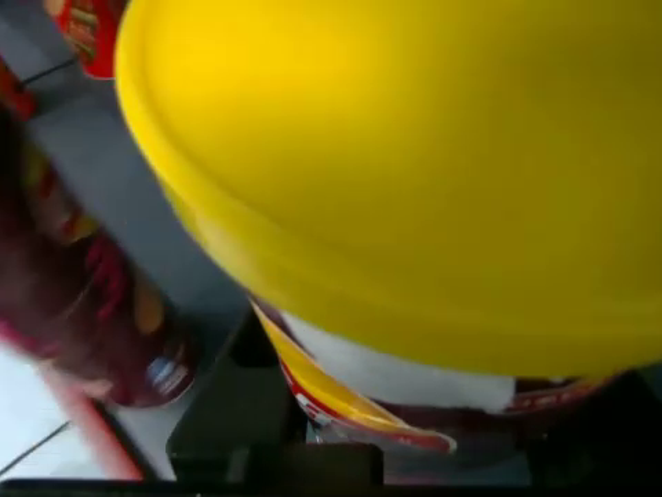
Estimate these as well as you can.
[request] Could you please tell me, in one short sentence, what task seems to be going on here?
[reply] A gripper seems to be picking up or holding a container with a yellow lid.
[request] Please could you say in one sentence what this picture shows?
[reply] The picture shows a close-up of a container with a large yellow lid above dark gripper parts, with a dark reddish cylindrical package to the left and a red container at the top left on a grey surface.
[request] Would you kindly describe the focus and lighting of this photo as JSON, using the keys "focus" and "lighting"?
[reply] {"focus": "blurry", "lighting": "dim overall, with a bright patch at the lower left"}
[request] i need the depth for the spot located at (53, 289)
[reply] Roughly 16.5 centimeters from the viewpoint.
